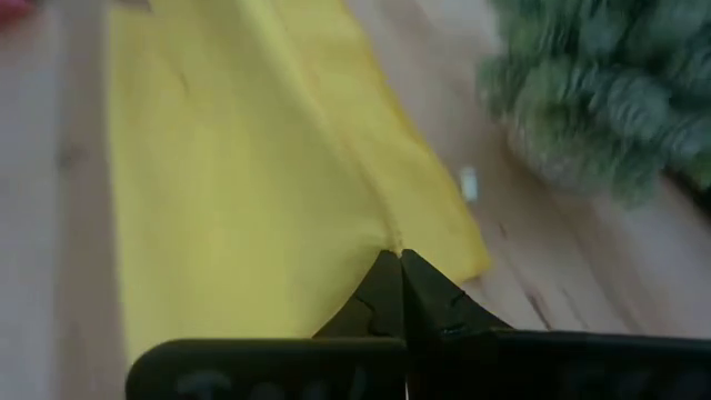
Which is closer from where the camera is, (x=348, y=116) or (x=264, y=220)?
(x=264, y=220)

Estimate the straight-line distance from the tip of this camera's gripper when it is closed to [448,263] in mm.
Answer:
114

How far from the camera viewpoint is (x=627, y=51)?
154 mm

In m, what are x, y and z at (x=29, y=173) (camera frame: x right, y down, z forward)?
(-0.212, -0.019, 0.231)

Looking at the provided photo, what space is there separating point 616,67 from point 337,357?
18.2cm

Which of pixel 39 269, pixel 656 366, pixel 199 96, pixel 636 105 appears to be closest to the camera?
pixel 656 366

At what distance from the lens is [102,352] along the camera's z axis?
0.184 m

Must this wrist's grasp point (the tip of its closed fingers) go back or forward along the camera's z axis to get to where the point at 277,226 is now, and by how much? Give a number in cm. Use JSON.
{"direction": "forward", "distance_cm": 10.7}

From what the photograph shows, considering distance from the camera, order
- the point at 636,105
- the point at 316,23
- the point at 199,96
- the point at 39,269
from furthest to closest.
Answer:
the point at 316,23 → the point at 199,96 → the point at 39,269 → the point at 636,105

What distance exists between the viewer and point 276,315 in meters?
0.196

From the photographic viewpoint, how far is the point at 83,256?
0.681 ft

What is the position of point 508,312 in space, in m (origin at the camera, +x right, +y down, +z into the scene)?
(0.086, 0.063, 0.206)

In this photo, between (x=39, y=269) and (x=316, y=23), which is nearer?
(x=39, y=269)

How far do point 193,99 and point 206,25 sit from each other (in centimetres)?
6.8

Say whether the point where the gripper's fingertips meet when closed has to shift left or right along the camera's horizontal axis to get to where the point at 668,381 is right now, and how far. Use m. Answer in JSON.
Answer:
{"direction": "right", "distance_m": 0.021}

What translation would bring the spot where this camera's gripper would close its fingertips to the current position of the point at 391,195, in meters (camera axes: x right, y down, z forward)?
(0.011, -0.023, 0.119)

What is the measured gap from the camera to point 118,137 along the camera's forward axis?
243 mm

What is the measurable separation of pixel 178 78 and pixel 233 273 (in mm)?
153

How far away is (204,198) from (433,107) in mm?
177

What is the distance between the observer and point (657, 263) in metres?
0.225

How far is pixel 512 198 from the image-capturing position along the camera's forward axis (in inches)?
9.52

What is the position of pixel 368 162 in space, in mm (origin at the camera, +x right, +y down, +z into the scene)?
(7, -26, 236)

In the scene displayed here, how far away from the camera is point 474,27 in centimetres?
32.5

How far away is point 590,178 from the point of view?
191mm

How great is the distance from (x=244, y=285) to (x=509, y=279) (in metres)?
0.155

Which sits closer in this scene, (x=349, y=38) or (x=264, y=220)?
(x=264, y=220)

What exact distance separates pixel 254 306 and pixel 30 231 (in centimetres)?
14.5
